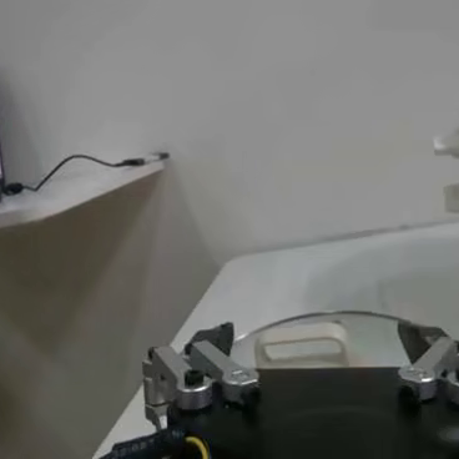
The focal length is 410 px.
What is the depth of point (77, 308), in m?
0.905
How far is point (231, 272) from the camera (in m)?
0.735
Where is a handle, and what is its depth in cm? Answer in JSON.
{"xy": [329, 332], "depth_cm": 36.3}
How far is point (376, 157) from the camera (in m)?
0.728
